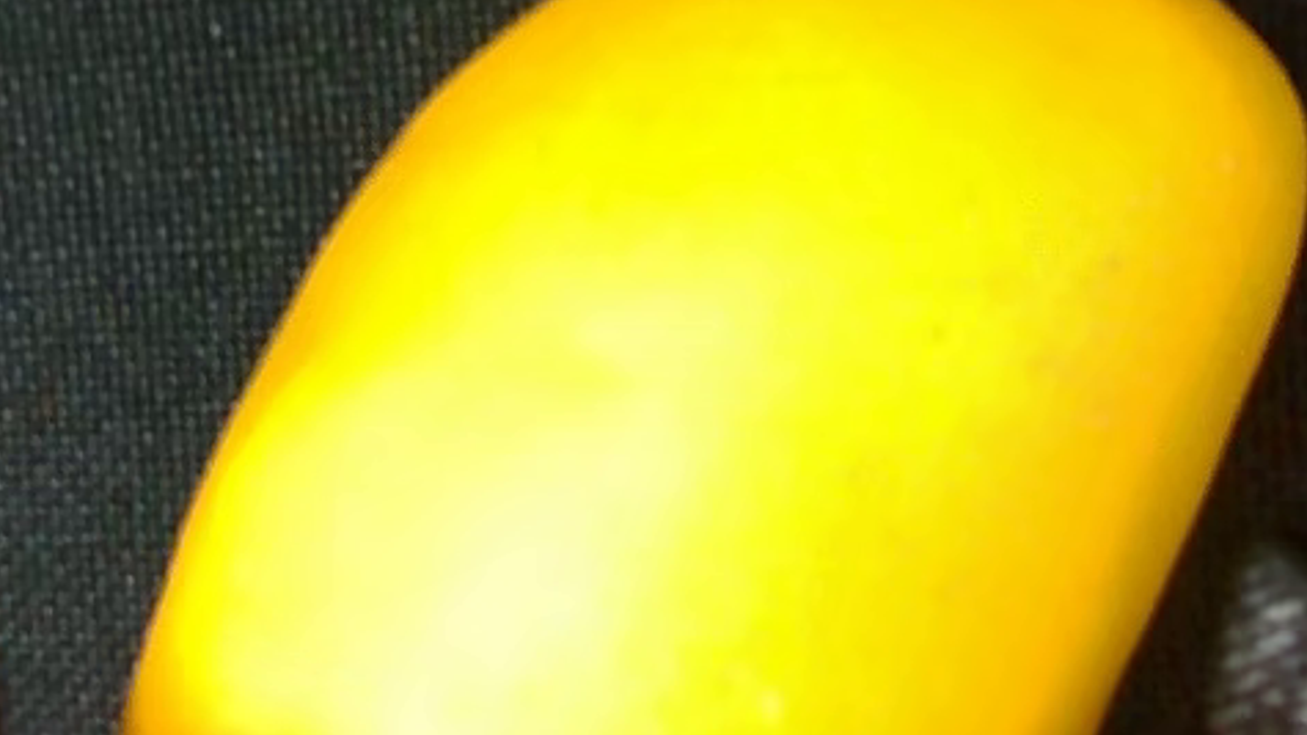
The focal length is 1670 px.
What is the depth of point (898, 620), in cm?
8.8
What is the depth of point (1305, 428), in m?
0.130
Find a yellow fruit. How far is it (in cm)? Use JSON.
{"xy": [722, 441], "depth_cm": 8.7}
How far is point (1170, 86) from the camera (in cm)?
9.6
